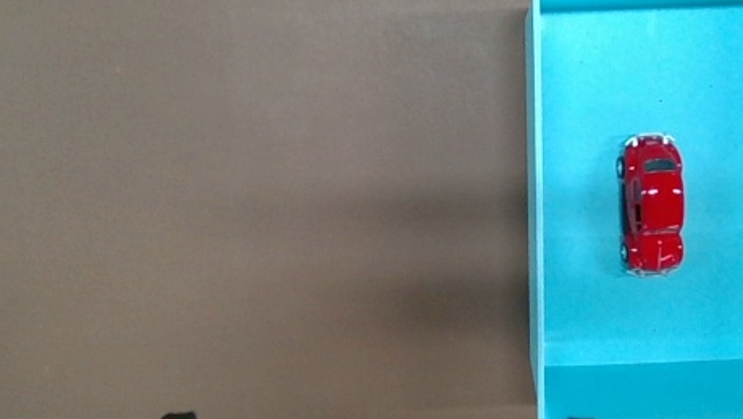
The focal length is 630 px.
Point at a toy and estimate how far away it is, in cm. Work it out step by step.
Location: (648, 167)
Opposite edges: (648, 135), (654, 274)
Size in pixels = √((654 - 648)² + (274 - 135)²) = 139 px
Physical size ≈ 11.0 cm
Distance = focal length · physical size / size in pixels = 630 · 11.0 / 139 = 49.9 cm
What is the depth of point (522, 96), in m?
0.500
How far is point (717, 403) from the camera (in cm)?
47.0
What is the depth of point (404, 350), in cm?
53.7
